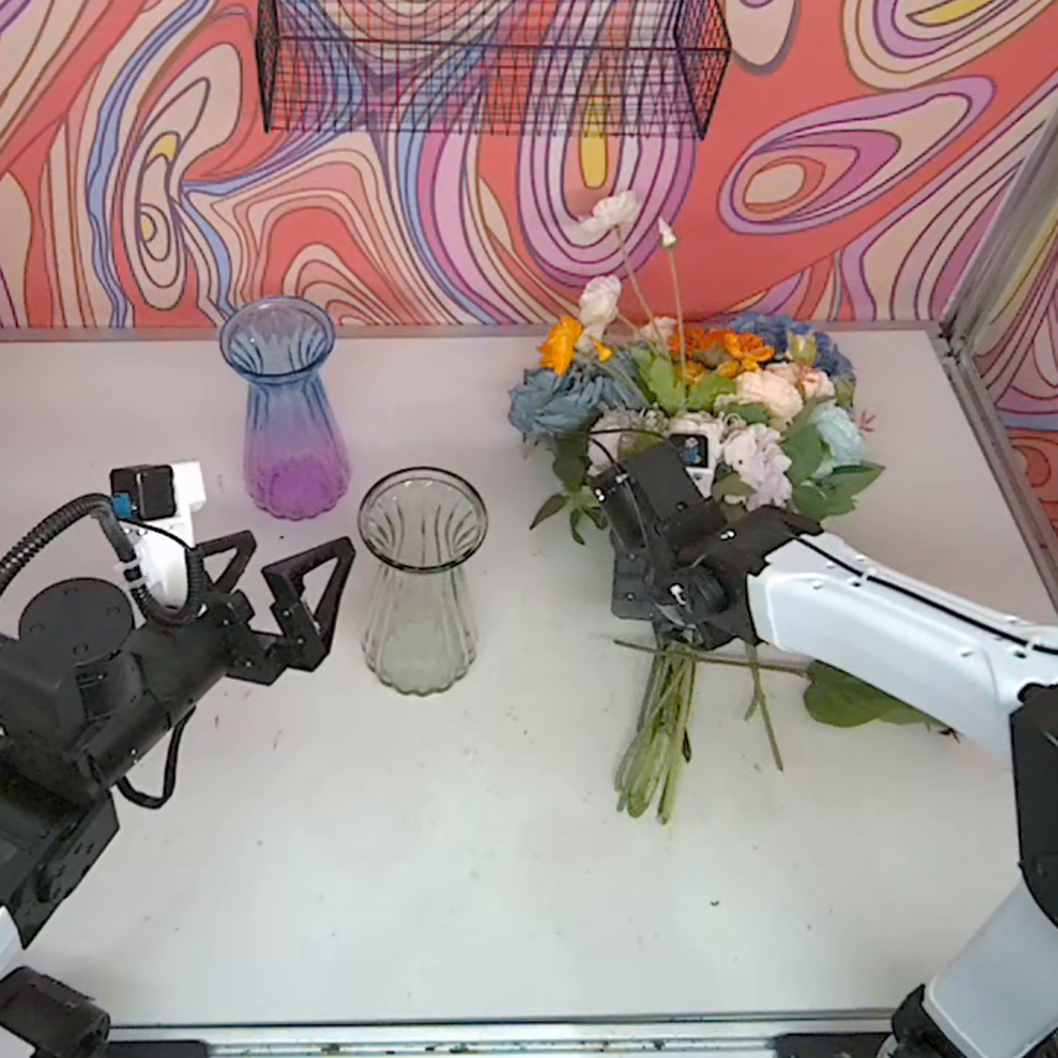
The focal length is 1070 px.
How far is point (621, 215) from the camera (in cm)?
103.9
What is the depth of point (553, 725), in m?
0.925
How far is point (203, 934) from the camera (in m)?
0.837
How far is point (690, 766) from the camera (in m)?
0.910
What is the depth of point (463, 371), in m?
1.259
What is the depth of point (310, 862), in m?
0.875
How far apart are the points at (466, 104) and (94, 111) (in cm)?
37.3
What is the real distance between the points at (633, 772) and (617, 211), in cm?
51.6
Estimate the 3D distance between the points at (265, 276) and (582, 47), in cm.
43.0
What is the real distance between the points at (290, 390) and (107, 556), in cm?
34.6
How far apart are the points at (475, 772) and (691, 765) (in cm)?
18.4
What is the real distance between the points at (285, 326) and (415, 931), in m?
0.517
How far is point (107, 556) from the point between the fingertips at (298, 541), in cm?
15.0
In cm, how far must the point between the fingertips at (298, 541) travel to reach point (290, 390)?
23.6
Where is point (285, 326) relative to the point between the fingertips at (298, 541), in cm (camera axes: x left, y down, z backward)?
3.7, -17.1, -25.1
